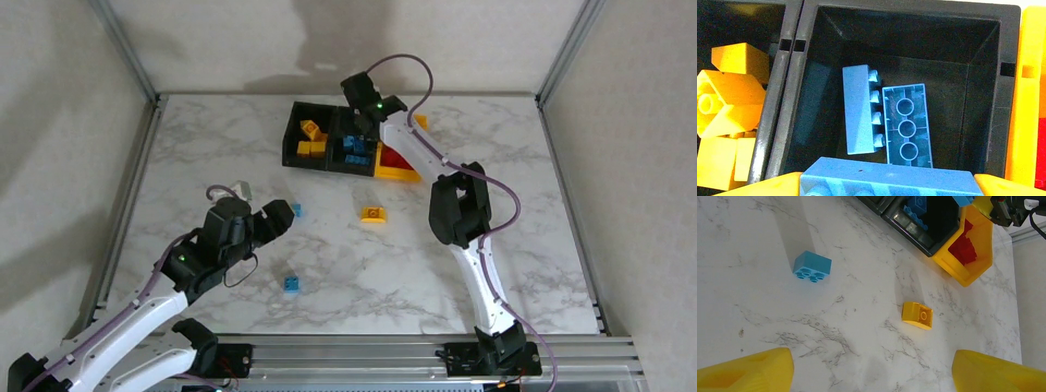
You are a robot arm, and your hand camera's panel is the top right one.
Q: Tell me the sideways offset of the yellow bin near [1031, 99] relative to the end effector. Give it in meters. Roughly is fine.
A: right by 0.07 m
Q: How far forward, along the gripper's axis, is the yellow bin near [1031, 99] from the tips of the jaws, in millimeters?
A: 31 mm
